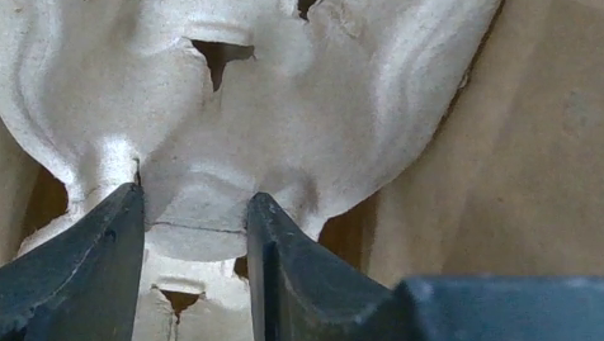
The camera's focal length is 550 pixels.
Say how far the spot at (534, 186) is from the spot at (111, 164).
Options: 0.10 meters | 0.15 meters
0.10 meters
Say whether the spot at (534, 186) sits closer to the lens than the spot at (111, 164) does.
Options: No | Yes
Yes
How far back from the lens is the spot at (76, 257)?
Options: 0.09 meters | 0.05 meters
0.09 meters
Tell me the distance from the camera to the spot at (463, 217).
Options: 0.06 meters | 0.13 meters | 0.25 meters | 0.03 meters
0.13 meters
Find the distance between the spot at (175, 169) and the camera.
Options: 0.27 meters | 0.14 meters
0.14 meters
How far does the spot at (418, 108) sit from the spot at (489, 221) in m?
0.03 meters.
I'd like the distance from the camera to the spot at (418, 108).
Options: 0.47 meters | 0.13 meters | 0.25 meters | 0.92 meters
0.13 meters
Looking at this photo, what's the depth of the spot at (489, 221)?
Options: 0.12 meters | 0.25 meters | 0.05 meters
0.12 meters
